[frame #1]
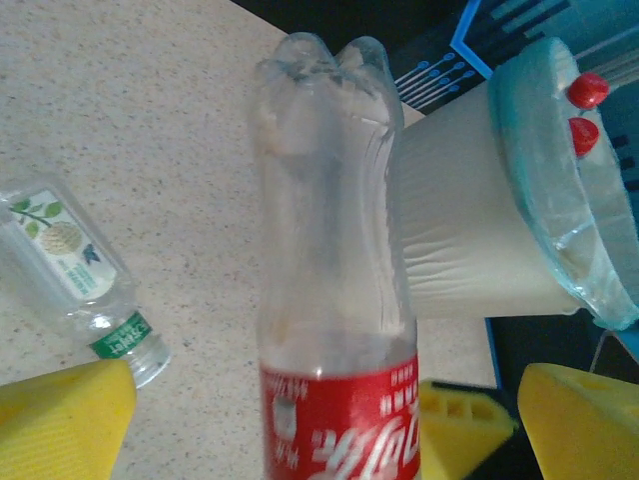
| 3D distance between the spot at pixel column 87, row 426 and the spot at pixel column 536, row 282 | 32.5 centimeters |
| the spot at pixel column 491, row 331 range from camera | 82.7 centimeters |
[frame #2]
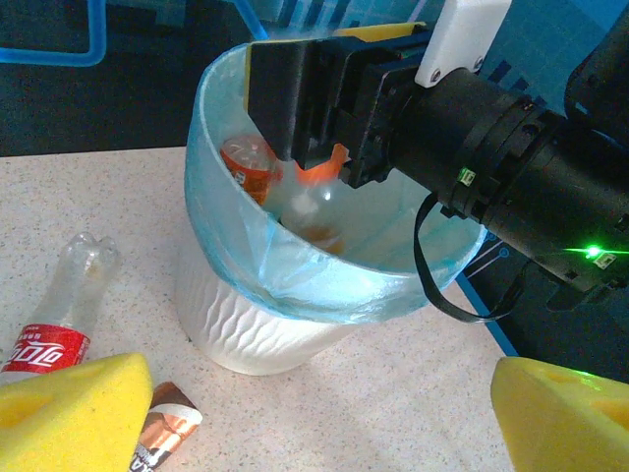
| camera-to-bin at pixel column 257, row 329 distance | 34.4 centimeters |
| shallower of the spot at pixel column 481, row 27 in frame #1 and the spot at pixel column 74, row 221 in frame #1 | the spot at pixel column 74, row 221 in frame #1 |
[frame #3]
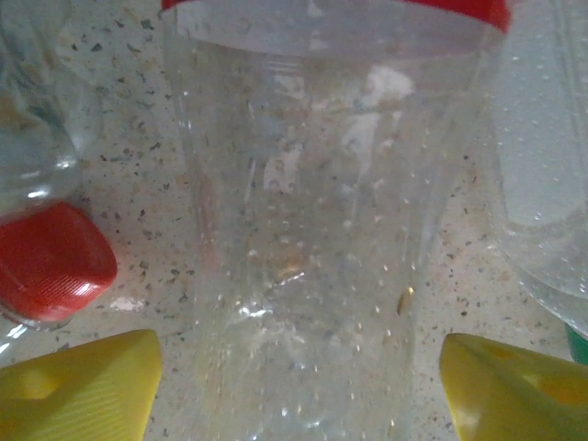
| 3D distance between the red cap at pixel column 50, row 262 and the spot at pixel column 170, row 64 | 5.9 centimeters |
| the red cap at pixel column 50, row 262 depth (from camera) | 8.3 centimeters |
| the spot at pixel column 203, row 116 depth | 10.3 centimeters |
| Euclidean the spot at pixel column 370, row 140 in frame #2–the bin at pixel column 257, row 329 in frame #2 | 22.9 centimeters |
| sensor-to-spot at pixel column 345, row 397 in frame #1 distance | 12.7 centimeters |
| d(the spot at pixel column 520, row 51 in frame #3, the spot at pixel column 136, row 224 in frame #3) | 13.0 centimeters |
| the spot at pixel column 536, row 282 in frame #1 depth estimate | 31.3 centimeters |
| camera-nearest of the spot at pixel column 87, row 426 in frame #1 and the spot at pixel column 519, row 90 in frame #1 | the spot at pixel column 87, row 426 in frame #1 |
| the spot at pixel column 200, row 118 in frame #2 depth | 25.7 centimeters |
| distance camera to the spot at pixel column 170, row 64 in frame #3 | 9.7 centimeters |
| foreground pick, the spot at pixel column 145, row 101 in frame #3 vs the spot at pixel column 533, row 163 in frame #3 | the spot at pixel column 145, row 101 in frame #3 |
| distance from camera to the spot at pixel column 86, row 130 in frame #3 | 10.0 centimeters |
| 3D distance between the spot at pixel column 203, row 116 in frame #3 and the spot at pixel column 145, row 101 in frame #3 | 1.6 centimeters |
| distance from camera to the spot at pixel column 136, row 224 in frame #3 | 11.0 centimeters |
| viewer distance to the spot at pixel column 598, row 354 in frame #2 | 58.7 centimeters |
